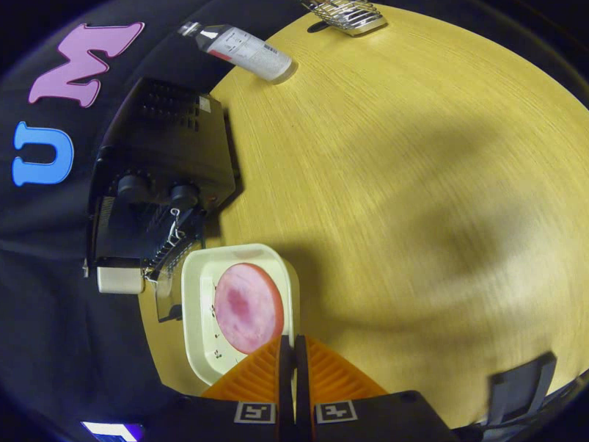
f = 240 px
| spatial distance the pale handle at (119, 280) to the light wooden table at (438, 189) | 789 mm |
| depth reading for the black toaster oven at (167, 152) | 229 mm |
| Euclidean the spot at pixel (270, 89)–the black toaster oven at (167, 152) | 199 mm |
